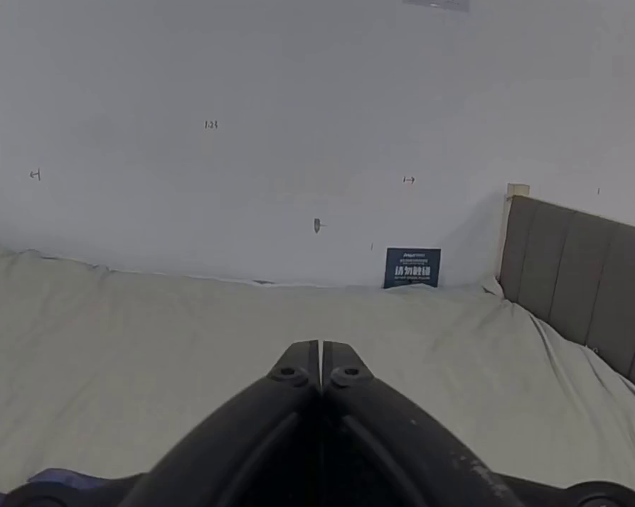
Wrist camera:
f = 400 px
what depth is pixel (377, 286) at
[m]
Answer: It's roughly 1.271 meters from the lens.
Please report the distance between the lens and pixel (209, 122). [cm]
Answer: Looks like 112.6 centimeters.
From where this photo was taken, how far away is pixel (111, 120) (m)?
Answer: Looks like 1.115 meters.
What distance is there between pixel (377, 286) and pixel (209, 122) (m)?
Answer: My estimate is 0.725 meters.
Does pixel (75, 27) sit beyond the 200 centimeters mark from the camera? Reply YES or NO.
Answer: NO
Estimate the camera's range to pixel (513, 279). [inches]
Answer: Close to 41.8 inches.
